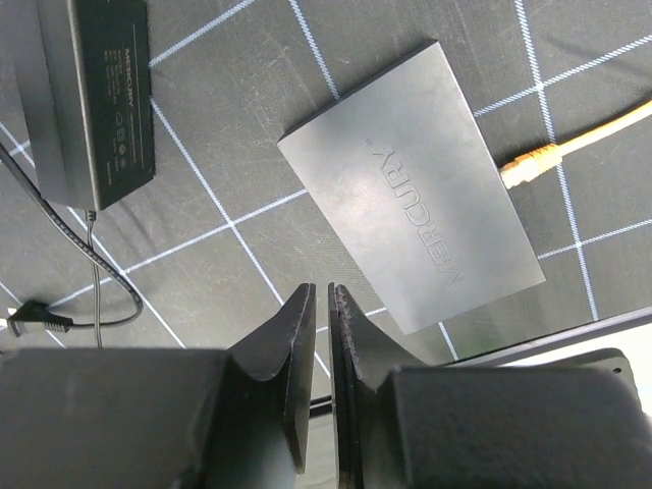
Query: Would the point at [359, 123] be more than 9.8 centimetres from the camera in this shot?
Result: Yes.
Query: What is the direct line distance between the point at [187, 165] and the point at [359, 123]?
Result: 12.0 centimetres.
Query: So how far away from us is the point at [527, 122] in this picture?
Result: 22.9 centimetres.
